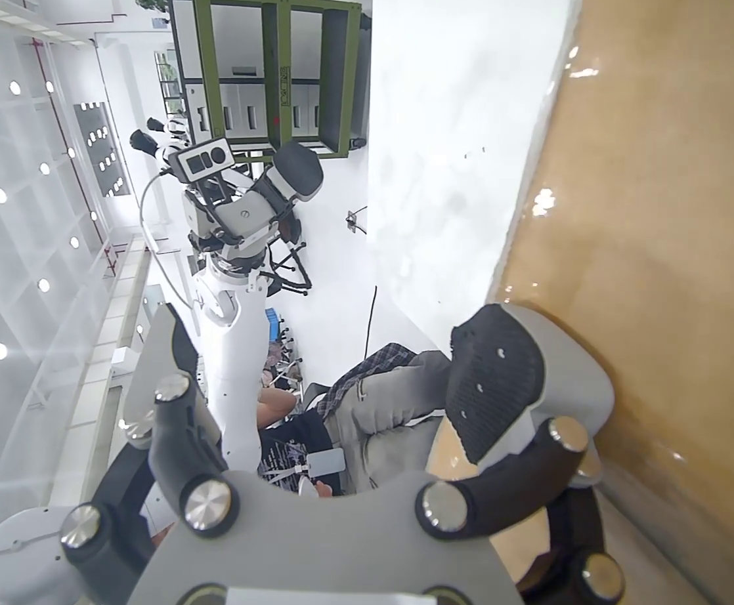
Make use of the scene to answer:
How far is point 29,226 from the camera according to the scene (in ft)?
13.240

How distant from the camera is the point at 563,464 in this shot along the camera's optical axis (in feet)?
0.219

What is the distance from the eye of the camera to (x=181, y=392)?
0.257 feet

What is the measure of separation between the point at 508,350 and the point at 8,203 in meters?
6.434

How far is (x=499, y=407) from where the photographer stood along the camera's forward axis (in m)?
0.085

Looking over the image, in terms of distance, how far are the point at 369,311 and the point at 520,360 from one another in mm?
1974

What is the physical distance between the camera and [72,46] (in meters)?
4.295

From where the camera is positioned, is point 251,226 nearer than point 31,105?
Yes

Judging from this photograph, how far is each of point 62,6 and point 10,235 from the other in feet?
12.591

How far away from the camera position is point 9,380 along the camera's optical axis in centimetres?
339.7

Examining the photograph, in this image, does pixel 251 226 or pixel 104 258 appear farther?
pixel 104 258

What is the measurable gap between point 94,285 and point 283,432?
6403 mm

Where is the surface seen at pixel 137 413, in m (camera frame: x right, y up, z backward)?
(-0.061, -0.030, -0.078)

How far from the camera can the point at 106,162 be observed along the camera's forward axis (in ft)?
16.676

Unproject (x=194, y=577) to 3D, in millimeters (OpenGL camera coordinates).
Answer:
(-27, -44, -47)

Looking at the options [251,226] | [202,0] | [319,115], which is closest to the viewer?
[251,226]

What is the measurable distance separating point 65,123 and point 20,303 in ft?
11.009

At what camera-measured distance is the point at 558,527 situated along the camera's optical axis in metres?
0.073

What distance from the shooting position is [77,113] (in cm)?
464.0

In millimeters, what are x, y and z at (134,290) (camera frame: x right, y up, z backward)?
(-4356, 209, -5438)

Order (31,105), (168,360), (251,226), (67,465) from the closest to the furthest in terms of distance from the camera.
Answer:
(168,360) < (251,226) < (67,465) < (31,105)

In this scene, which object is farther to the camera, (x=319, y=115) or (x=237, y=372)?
(x=319, y=115)

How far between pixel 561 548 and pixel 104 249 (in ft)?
24.697
